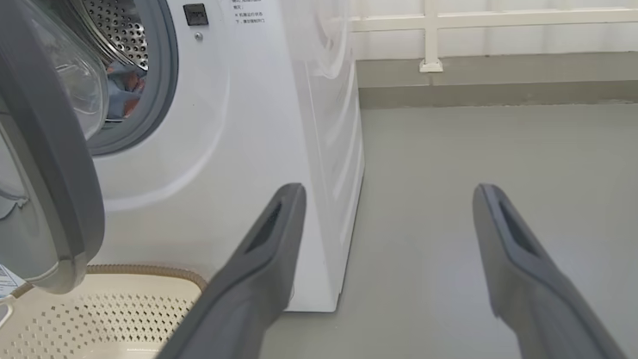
In this image, the depth of the spot at 148,255 is roughly 61 centimetres.
Measured from the camera, the spot at 35,329 is 62 centimetres away.
Depth-wise, of the spot at 430,140 and the spot at 313,278, the nearer is the spot at 313,278.
The 3D distance between the spot at 622,223 and the spot at 582,249 comes to 11 centimetres.
From the look of it, the spot at 622,223 is 70 centimetres from the camera.
